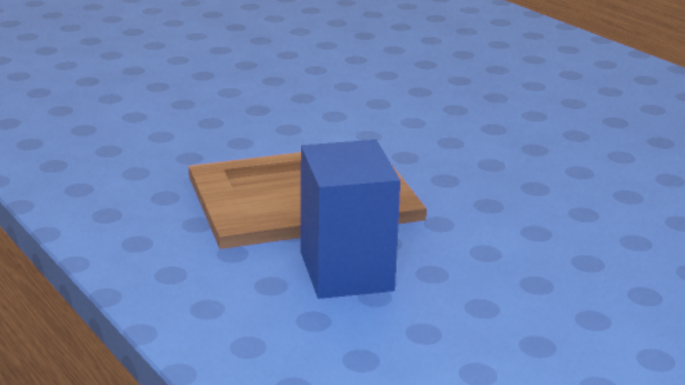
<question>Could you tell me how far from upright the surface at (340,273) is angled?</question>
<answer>0°.</answer>
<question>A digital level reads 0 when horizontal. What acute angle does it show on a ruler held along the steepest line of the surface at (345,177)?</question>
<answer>1°.</answer>
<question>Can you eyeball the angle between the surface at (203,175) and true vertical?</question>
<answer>89°.</answer>
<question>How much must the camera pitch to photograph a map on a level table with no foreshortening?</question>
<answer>62°.</answer>
